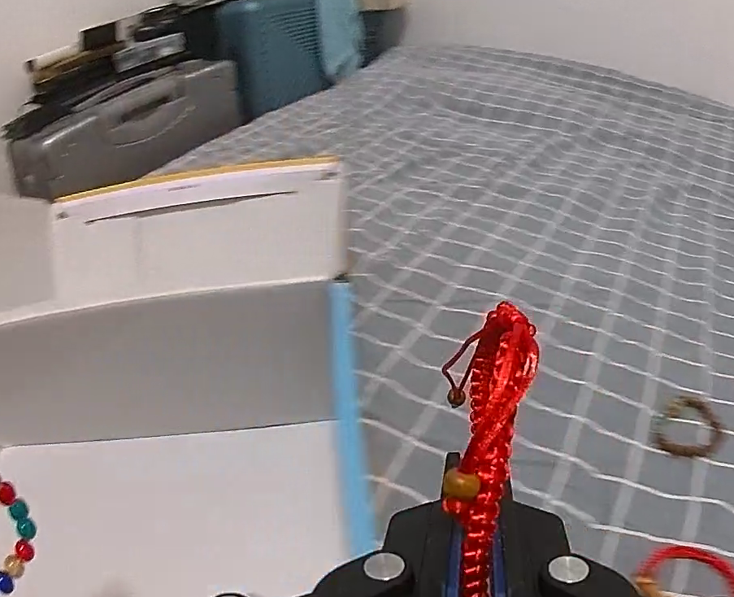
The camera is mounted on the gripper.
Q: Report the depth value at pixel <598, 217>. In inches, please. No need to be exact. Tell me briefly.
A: Pixel <598, 217> sits 23 in from the camera.
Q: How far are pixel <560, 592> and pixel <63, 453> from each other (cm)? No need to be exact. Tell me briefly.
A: Straight-line distance, pixel <560, 592> to pixel <63, 453>: 40 cm.
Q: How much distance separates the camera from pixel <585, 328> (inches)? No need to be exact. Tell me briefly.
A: The camera sees pixel <585, 328> at a depth of 16 in.
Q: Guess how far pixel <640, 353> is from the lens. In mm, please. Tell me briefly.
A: Relative to the camera, pixel <640, 353> sits at a depth of 384 mm.
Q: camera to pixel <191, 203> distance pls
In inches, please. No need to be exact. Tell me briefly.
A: Pixel <191, 203> sits 20 in from the camera.
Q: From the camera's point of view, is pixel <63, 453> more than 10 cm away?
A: Yes.
